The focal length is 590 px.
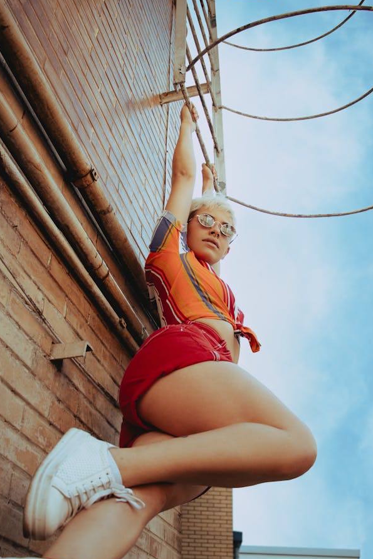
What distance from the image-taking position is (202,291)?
2.31 m

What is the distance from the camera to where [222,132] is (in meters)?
5.01

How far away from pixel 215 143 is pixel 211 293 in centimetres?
267

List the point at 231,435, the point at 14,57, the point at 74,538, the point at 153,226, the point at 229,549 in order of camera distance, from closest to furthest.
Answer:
the point at 74,538 < the point at 231,435 < the point at 14,57 < the point at 153,226 < the point at 229,549

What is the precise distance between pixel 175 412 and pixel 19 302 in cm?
59

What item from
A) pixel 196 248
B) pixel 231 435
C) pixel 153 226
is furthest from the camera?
pixel 153 226

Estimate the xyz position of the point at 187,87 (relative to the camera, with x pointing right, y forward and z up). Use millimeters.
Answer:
(10, 5309, 1702)

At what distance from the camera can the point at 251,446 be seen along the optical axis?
148 centimetres

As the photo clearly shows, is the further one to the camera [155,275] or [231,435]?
[155,275]

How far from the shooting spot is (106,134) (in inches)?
118

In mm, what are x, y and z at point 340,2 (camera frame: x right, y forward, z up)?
(2684, 10562, 4826)

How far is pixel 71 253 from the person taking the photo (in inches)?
83.6

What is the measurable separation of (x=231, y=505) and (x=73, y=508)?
735 cm

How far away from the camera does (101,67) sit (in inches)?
121

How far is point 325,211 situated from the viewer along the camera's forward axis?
74.4 feet

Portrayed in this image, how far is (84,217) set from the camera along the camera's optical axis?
2.43 meters

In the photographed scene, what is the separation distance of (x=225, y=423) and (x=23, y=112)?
4.05 feet

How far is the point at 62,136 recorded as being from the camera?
83.4 inches

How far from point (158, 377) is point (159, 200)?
2.43 metres

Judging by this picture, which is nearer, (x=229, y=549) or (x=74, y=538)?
(x=74, y=538)

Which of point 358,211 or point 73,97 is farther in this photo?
point 358,211

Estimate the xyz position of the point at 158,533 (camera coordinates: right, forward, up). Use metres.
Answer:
(-0.14, 2.91, -1.26)

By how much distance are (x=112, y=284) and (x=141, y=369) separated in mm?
756
